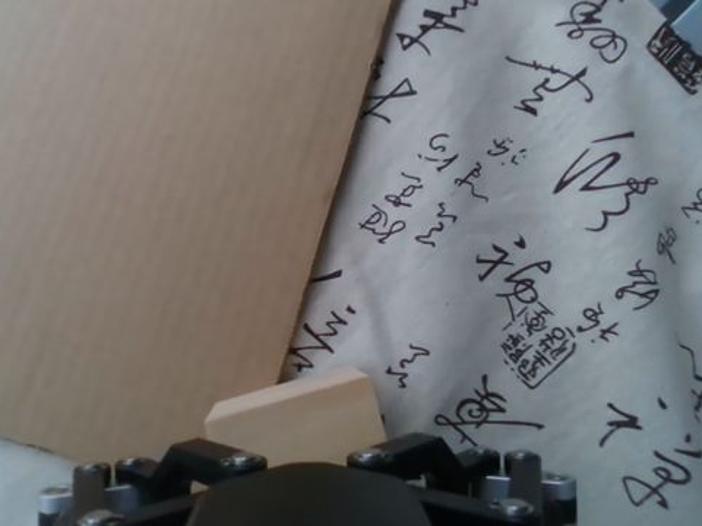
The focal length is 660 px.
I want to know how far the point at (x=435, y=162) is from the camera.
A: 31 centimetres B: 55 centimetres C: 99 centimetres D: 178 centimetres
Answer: A
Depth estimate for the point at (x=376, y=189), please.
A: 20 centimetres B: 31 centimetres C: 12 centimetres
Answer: B
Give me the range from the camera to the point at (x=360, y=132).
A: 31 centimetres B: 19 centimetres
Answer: A
